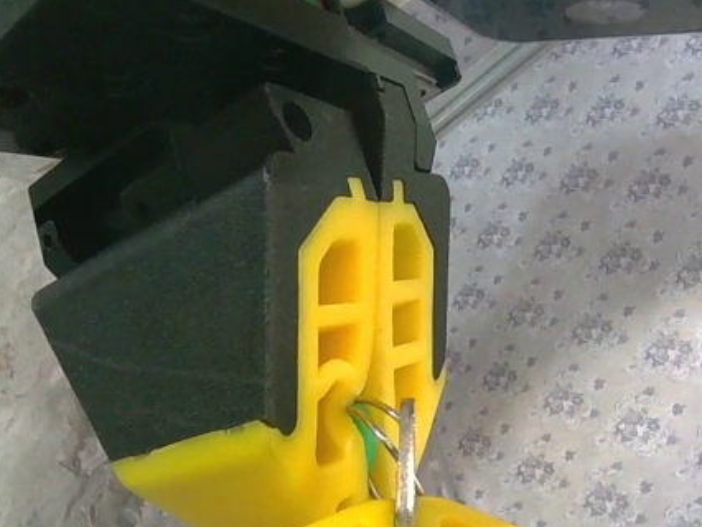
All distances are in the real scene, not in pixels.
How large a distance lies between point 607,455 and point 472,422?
174 millimetres

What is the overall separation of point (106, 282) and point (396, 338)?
50mm

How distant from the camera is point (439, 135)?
3.060 feet

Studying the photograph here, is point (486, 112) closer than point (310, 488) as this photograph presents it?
No

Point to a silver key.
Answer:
[404, 466]

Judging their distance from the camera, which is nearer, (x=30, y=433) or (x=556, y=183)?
(x=30, y=433)

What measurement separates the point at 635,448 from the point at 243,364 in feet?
2.21

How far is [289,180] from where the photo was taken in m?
0.09

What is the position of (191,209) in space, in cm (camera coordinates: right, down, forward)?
(-2.2, -0.7, 9.2)

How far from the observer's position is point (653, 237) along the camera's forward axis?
69.5 centimetres

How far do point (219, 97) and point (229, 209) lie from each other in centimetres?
2.1

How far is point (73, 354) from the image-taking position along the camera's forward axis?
110mm

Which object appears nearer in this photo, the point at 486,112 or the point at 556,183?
the point at 556,183

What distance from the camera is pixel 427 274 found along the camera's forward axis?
0.397 ft

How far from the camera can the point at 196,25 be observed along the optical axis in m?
0.08

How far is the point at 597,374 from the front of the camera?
70.3cm

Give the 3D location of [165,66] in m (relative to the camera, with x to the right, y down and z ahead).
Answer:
(-0.025, -0.026, 0.088)

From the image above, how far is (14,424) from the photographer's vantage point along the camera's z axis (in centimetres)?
45.1
